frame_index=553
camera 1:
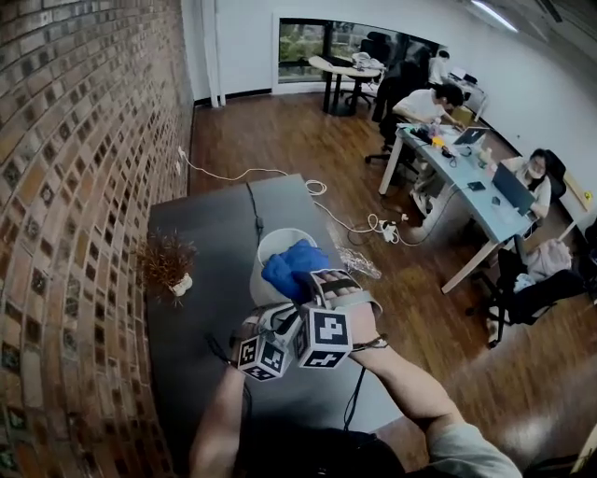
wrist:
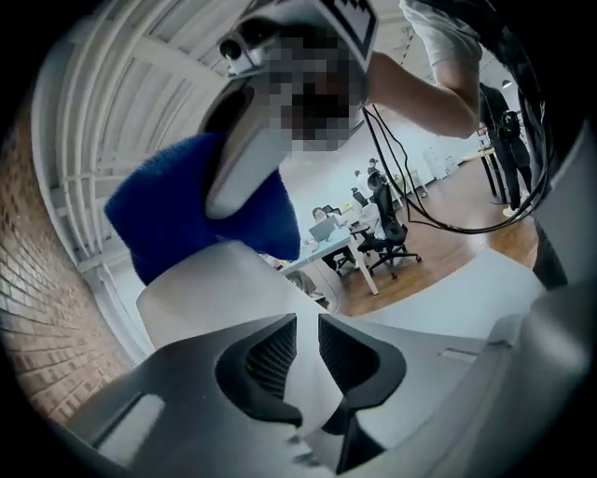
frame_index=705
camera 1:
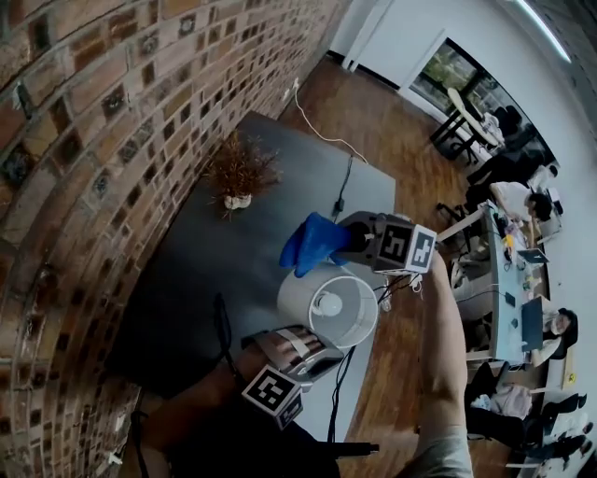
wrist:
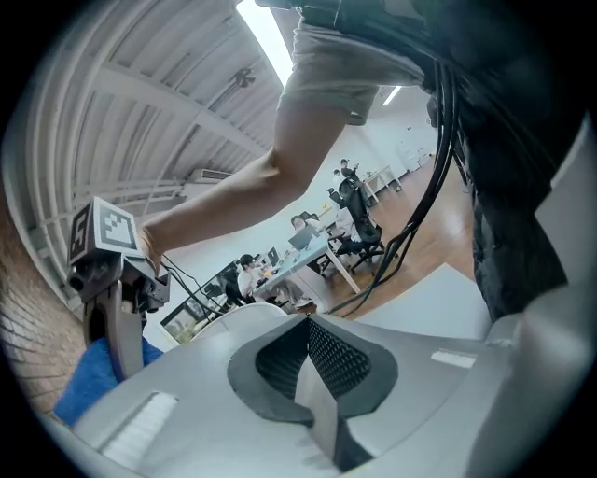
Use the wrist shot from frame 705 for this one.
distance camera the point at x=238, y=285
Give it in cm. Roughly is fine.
205
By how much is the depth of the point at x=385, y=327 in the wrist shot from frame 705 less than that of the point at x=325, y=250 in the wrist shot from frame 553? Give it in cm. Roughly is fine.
103
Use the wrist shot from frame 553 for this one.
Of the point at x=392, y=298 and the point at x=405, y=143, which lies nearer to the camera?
point at x=392, y=298
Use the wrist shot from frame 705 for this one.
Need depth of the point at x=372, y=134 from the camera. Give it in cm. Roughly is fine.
354
